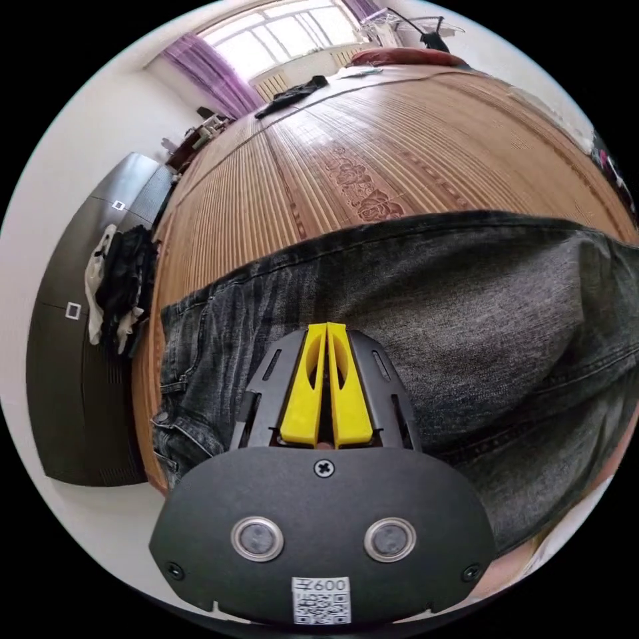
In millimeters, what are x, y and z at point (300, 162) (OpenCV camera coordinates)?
(-41, -321, 288)

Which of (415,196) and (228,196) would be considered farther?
(228,196)

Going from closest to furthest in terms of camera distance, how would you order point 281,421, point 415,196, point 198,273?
1. point 281,421
2. point 415,196
3. point 198,273

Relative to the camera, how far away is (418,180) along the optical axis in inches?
7.03

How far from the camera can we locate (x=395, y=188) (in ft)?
0.62

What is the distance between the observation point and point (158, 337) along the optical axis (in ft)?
1.27

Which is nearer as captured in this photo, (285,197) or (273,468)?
(273,468)

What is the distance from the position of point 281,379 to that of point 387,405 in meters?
0.05

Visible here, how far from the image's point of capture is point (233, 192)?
0.36 m

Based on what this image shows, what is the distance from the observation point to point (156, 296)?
45.1 cm

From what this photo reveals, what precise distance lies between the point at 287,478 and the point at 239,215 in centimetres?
41.1

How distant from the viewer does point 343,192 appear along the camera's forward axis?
0.22 metres

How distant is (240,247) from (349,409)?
0.31 metres

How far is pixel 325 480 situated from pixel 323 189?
31.7 centimetres

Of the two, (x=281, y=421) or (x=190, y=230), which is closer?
(x=281, y=421)

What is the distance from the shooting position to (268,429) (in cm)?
6.2

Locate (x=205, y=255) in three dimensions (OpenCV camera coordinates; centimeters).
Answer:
(-25.4, -15.2, 35.0)

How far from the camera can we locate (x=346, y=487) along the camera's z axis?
4.1cm

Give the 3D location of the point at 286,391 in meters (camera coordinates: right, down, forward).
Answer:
(-0.015, 0.029, 0.078)

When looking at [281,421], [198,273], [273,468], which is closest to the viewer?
[273,468]

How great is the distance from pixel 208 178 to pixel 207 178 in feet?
0.09

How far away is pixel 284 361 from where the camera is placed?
92 millimetres

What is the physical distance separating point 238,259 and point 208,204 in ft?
1.15
